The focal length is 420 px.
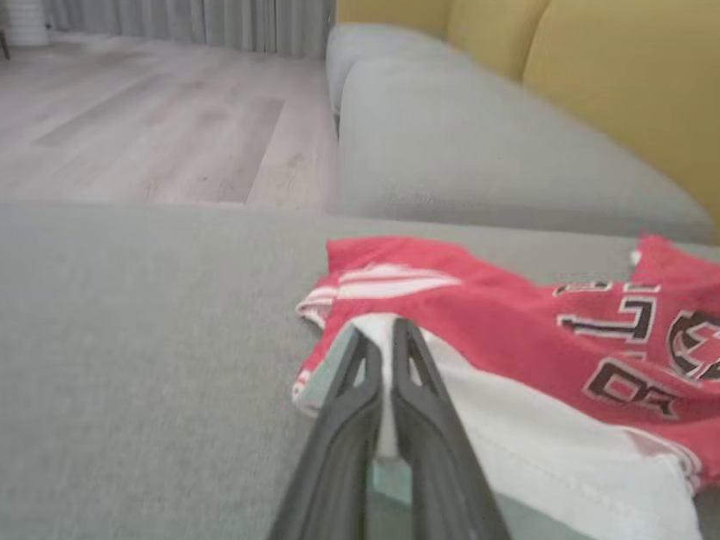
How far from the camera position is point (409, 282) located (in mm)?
229

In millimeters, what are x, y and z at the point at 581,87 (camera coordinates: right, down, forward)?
(588, -484, 1106)

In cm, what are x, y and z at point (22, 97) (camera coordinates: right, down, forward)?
(-137.3, -70.2, 178.8)

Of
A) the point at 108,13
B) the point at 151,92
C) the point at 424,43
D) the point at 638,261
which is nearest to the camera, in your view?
the point at 638,261

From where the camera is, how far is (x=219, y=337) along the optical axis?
9.24 inches

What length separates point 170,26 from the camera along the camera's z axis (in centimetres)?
322.0

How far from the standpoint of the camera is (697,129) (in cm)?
72.5

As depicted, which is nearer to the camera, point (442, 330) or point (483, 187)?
point (442, 330)

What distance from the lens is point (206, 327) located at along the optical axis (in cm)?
24.1

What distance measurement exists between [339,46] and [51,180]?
1279 millimetres

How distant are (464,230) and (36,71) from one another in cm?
259.3

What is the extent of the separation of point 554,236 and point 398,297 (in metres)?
0.256

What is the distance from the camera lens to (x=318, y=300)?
25.0cm

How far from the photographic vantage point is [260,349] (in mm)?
229

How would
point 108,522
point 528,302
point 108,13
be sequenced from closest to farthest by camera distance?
1. point 108,522
2. point 528,302
3. point 108,13

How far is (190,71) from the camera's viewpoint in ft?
8.169

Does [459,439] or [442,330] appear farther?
[442,330]

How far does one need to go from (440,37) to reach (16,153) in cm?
214.4

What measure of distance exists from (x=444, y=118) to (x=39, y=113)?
164.5cm

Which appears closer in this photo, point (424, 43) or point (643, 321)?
point (643, 321)

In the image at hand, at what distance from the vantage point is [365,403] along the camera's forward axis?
3.01 inches

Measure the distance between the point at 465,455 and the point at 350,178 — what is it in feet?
2.265

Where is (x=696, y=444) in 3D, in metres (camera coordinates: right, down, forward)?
(0.149, 0.077, 0.170)
